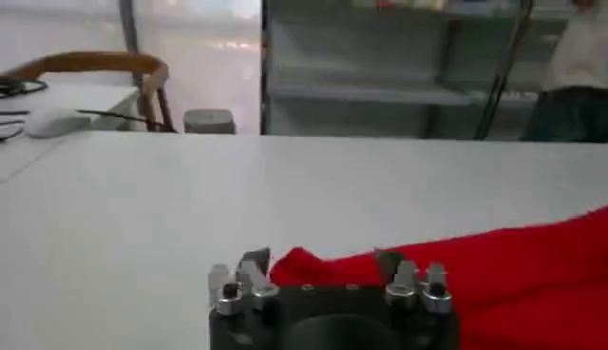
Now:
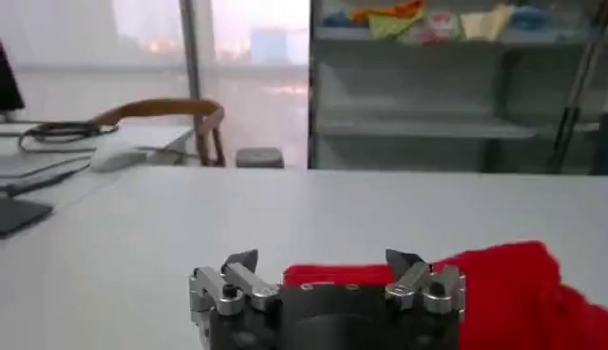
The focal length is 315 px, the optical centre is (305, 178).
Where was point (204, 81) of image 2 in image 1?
[142, 32]
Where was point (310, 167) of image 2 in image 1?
[263, 132]
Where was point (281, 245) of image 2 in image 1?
[248, 212]
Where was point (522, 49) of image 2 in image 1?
[464, 19]
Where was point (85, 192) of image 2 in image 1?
[23, 162]
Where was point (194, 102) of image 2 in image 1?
[132, 57]
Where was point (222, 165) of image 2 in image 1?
[172, 129]
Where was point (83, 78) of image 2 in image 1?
out of view
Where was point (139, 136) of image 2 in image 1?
[76, 97]
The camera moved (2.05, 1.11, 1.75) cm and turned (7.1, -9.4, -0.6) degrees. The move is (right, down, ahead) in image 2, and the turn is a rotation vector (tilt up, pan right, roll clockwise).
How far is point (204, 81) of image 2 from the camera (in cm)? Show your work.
Same point in image 1: (142, 32)
Lens distortion: small
Without the rotation = (142, 32) rotated by (-7.1, 9.4, 0.6) degrees = (210, 83)
Disparity in x = 210 - 204 = 6 px, too small to triangulate
Estimated depth: about 182.4 cm
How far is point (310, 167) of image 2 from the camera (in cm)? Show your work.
Same point in image 1: (263, 132)
Lens distortion: small
Without the rotation = (263, 132) rotated by (-7.1, 9.4, 0.6) degrees = (315, 171)
Disparity in x = 315 - 310 = 5 px, too small to triangulate
Estimated depth: about 125.6 cm
